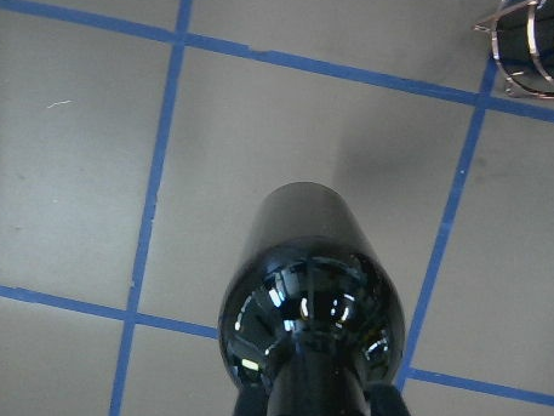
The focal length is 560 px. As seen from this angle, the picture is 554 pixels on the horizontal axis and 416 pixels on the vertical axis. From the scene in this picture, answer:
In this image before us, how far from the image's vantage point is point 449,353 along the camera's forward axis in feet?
1.608

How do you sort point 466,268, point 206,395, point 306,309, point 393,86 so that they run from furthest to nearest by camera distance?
point 206,395 → point 466,268 → point 393,86 → point 306,309

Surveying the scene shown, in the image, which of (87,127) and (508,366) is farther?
(508,366)

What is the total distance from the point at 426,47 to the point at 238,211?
198 millimetres

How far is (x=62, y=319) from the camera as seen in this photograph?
0.493 meters

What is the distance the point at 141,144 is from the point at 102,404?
241mm

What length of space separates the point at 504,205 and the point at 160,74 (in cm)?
29.9

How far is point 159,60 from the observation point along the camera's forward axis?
1.454 feet

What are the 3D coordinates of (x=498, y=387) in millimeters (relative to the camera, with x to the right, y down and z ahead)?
(197, 160, 496)

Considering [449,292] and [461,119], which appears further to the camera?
[449,292]

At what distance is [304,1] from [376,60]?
71mm

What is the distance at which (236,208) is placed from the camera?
46.7cm

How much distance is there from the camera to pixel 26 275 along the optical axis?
48.5 centimetres

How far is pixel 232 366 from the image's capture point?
7.95 inches

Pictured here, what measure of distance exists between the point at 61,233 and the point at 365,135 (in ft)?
0.879

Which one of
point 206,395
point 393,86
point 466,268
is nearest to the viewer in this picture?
point 393,86

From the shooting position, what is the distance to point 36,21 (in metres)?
0.439

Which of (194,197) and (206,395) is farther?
(206,395)

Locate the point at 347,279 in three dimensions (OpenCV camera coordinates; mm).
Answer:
(25, 25, 198)

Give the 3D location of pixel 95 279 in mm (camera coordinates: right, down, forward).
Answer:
(-157, 62, 484)

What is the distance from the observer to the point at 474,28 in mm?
432

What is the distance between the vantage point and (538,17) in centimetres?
32.7

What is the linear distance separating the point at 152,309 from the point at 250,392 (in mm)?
353
